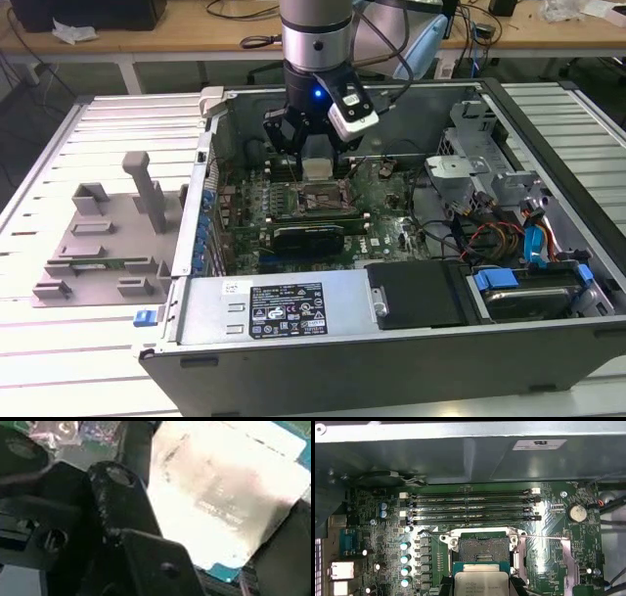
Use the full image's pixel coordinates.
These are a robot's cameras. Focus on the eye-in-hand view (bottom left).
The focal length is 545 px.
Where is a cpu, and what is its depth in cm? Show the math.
Location: (223, 479)
Edge pixels: (152, 438), (282, 519)
Size in the image = sqrt((282 - 152)^2 + (519 - 438)^2) = 153 px
Real size ≈ 4.4 cm
Depth = focal length * real size / size in the image = 545 * 4.4 / 153 = 15.7 cm
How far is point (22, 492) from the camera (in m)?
0.103
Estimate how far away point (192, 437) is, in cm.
14.2
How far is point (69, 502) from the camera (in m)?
0.111
